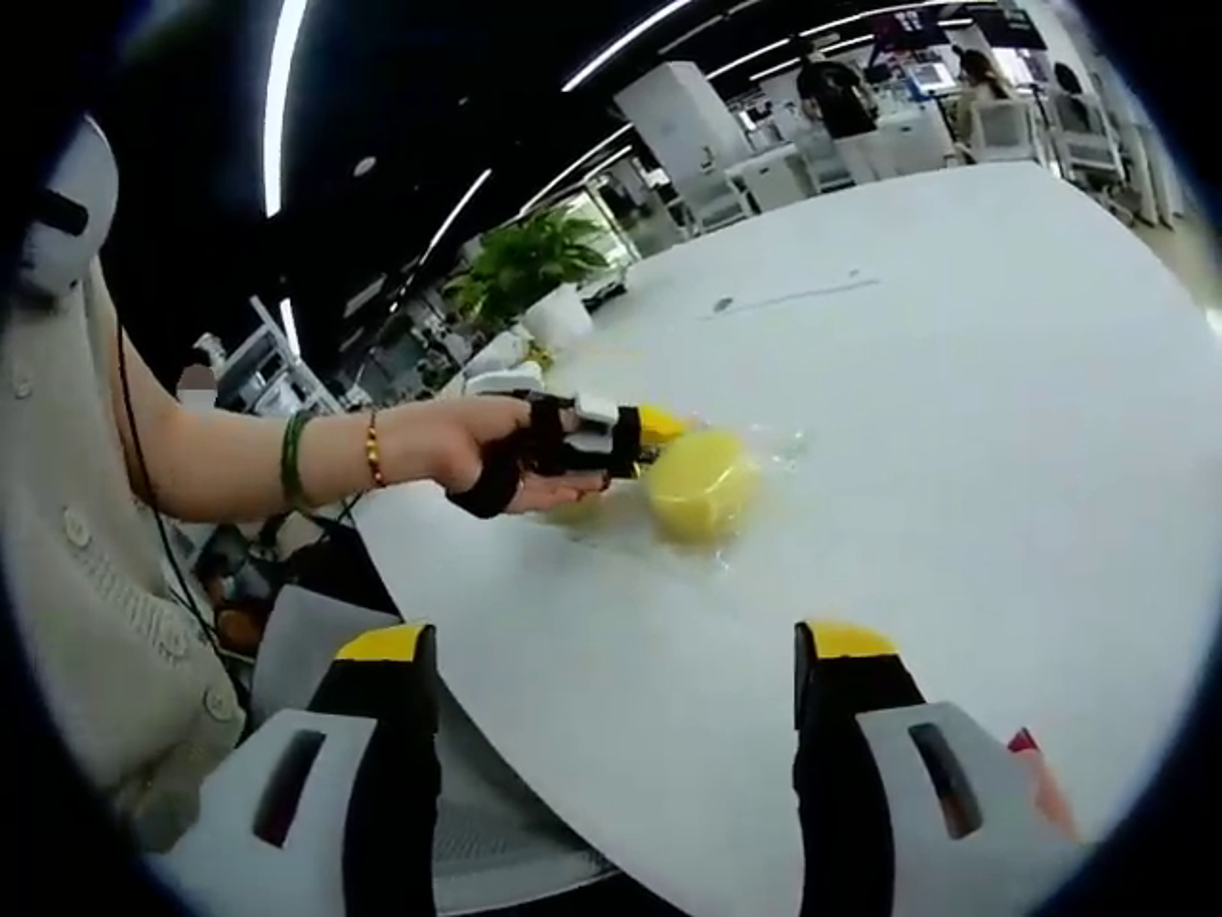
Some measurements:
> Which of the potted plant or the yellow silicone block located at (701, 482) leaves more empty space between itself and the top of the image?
the yellow silicone block
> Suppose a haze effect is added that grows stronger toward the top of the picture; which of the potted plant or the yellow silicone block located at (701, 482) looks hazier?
the potted plant
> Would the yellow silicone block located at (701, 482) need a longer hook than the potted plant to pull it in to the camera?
no
